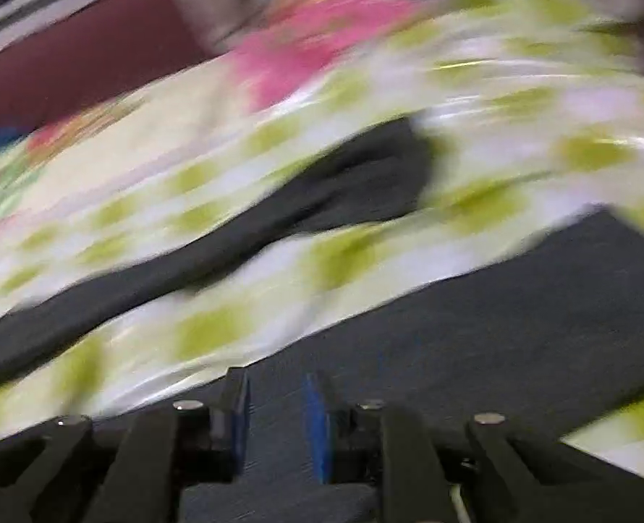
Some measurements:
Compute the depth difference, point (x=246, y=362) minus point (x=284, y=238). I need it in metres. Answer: -0.087 metres
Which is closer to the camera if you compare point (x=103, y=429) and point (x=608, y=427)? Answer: point (x=103, y=429)
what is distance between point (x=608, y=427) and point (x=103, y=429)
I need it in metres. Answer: 0.201 metres
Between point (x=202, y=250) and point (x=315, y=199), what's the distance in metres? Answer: 0.098 metres
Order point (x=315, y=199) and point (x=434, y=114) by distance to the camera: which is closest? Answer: point (x=315, y=199)
